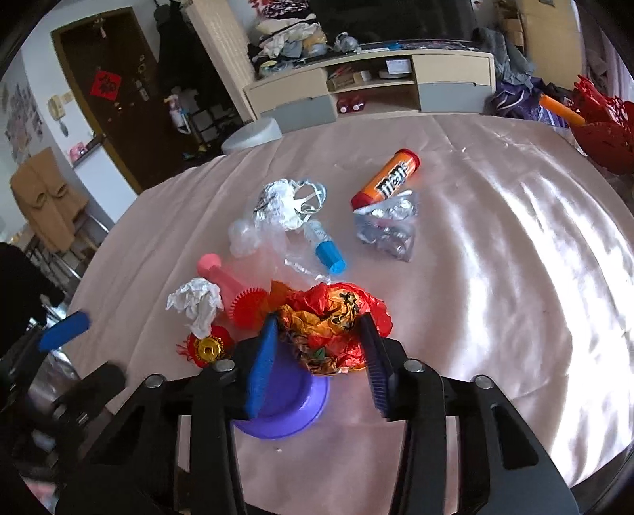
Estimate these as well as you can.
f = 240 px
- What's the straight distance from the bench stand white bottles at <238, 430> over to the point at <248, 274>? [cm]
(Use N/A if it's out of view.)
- N/A
- What's the distance between the point at <304, 435> and the point at <285, 85>? [cm]
- 153.8 centimeters
- What's the straight distance from the point at <305, 104> over to the point at <303, 52>? [cm]
- 42.2 centimeters
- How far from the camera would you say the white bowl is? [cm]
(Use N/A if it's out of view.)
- N/A
- Give a pixel on a crumpled white tissue, and its distance along the optical axis in cm. (Use N/A if it's out of view.)
- <195, 303>, 16.4 centimeters
- Where in the image do you see the blue-capped tube, and how far from the camera (in cm)? (Use N/A if it's out of view.)
- <325, 250>, 19.2 centimeters
